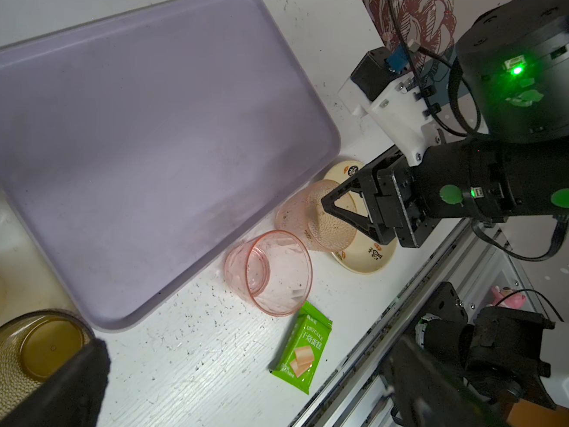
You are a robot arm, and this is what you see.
<question>Would the lilac tray at (148, 125) sit on the left once the photo is rotated through 180 degrees?</question>
<answer>No</answer>
<question>Which direction in the camera image, left or right, would you advise sending the gripper so it ends up nearer the green snack packet at (313, 327)?</question>
<answer>Right</answer>
